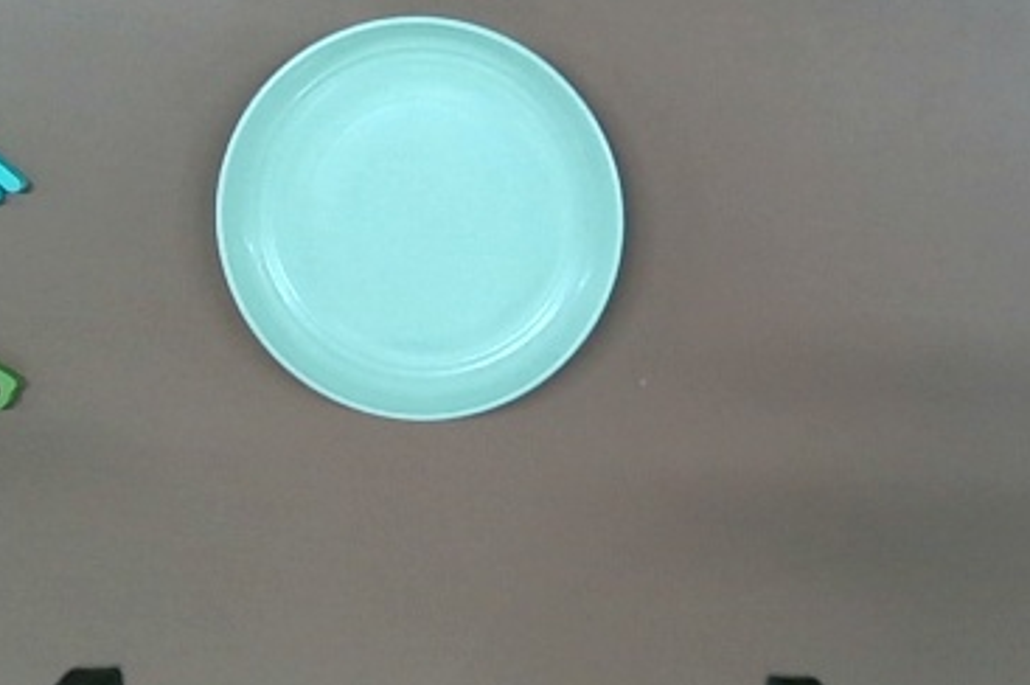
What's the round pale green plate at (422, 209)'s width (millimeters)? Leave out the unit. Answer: 199
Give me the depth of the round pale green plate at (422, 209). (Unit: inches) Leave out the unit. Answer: 21.6
